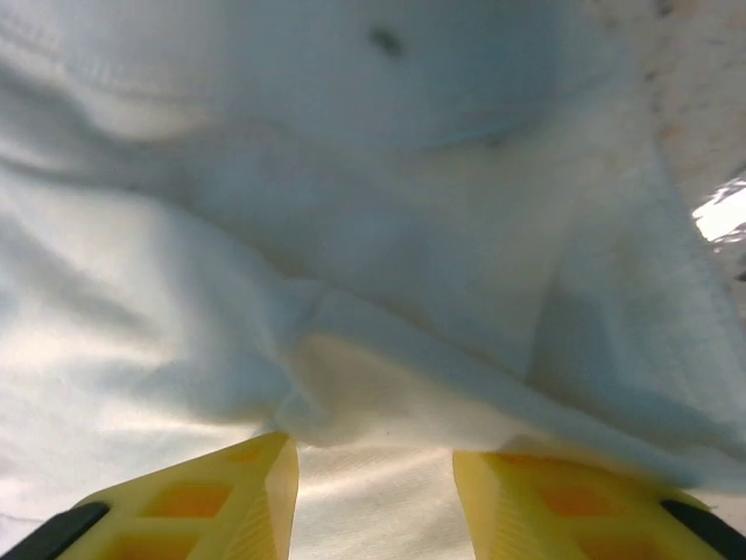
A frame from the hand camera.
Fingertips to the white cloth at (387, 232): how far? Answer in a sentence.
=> The gap between the jaw tips and the white cloth at (387, 232) is about 4.7 cm.
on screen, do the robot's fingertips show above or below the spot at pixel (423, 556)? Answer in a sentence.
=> The robot's fingertips appear above the spot at pixel (423, 556) in the frame.
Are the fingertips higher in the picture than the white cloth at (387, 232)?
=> No.
